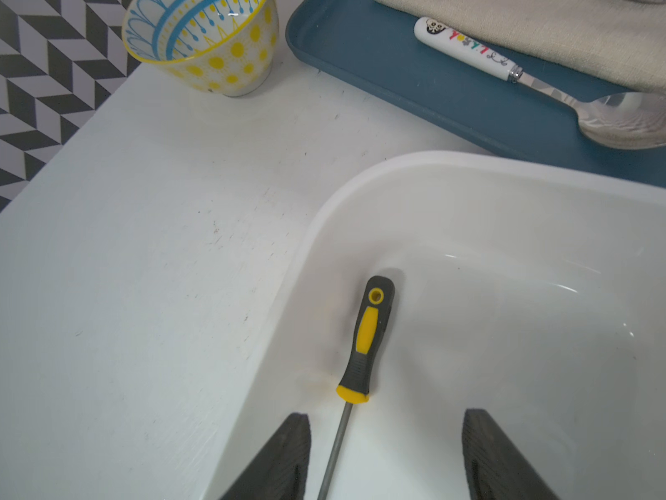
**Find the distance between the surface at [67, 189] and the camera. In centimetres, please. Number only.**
29.7

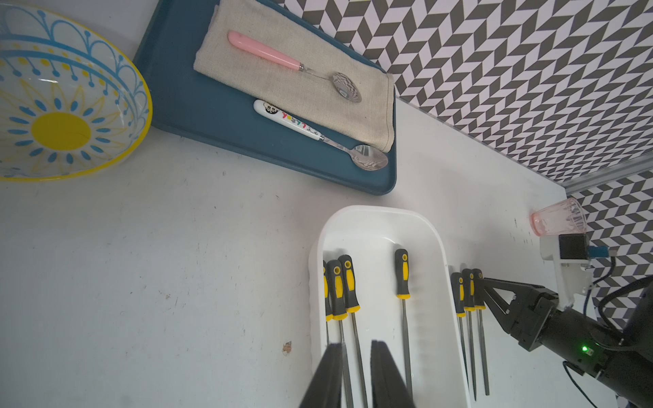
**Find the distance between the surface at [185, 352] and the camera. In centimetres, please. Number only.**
20.6

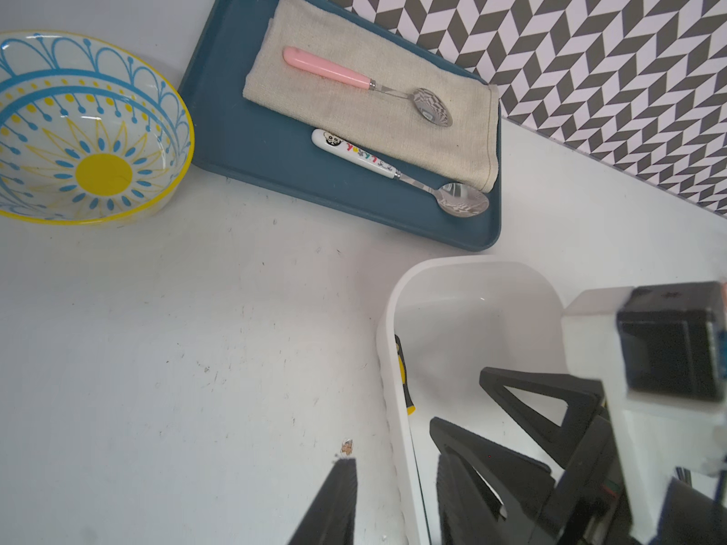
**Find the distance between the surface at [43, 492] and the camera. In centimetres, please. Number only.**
18.7

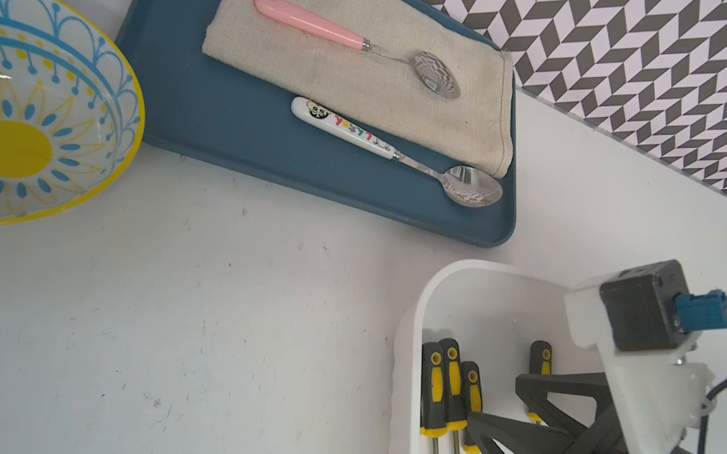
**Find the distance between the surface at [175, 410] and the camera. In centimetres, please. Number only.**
23.5

